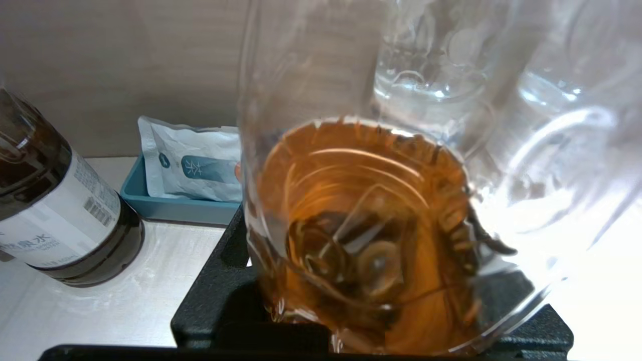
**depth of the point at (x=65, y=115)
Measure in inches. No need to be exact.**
Looks like 10 inches.

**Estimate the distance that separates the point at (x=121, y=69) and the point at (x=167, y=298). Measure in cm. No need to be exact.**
My estimate is 16 centimeters.

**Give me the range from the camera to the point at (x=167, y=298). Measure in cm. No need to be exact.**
Looks like 23 centimeters.

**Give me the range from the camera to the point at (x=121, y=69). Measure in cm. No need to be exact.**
Looks like 23 centimeters.

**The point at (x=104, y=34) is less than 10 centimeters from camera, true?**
no

